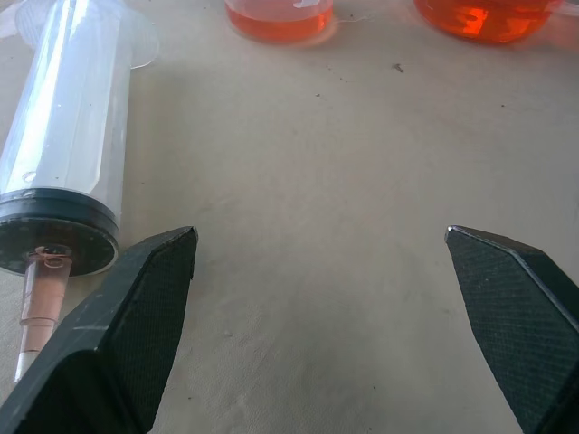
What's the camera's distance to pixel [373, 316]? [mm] 113 millimetres, roughly.
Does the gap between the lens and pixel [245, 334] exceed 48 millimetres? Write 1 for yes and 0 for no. 1
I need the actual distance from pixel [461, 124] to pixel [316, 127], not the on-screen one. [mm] Around 73 millimetres, point to point.
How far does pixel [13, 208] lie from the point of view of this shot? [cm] Its depth is about 9.4 centimetres.
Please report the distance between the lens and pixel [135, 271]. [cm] It's 6.8 centimetres away.
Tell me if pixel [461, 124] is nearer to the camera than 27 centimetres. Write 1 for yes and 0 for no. 1
